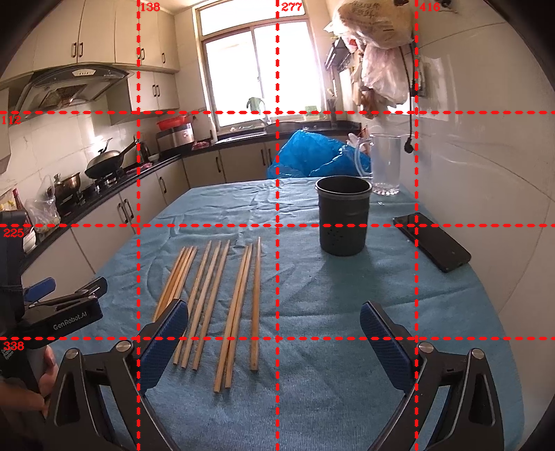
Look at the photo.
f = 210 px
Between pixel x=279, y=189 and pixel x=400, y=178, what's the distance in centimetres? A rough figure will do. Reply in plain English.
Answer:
They're about 56cm apart.
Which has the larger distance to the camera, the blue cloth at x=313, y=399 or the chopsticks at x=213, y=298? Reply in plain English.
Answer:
It's the chopsticks.
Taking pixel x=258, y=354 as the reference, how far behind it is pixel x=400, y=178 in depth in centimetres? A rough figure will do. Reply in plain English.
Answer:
Pixel x=400, y=178 sits 56cm further back.
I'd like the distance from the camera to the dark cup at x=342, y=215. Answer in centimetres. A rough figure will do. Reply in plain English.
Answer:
It's roughly 27cm from the lens.
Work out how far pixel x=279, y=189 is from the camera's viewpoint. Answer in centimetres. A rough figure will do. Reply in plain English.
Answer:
57cm or so.
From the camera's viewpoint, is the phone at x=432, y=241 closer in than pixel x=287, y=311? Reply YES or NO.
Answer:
NO
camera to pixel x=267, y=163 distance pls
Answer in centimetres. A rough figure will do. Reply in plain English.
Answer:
154cm, roughly.
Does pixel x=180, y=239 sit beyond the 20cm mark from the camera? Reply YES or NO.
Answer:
YES
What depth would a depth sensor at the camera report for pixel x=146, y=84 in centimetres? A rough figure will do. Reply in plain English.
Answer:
The depth is 124cm.
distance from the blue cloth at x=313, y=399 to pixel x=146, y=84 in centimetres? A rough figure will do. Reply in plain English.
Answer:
Roughly 219cm.
